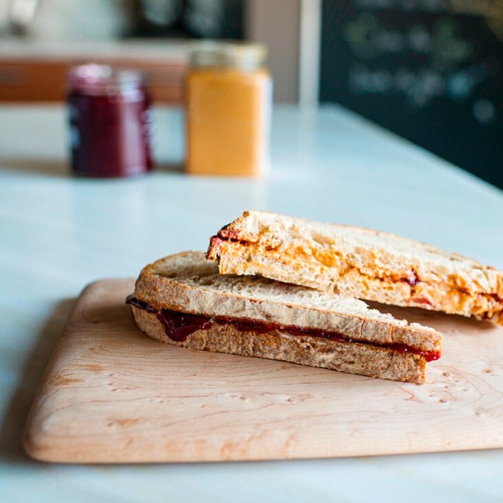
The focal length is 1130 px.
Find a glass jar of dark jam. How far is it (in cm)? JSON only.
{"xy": [109, 121], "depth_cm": 91.3}
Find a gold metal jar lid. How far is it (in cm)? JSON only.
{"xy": [229, 55], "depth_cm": 93.0}
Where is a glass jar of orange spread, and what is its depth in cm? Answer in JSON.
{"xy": [227, 110], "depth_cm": 93.6}
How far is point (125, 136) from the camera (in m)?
0.926
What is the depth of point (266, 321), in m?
0.585
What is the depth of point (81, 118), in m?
0.912
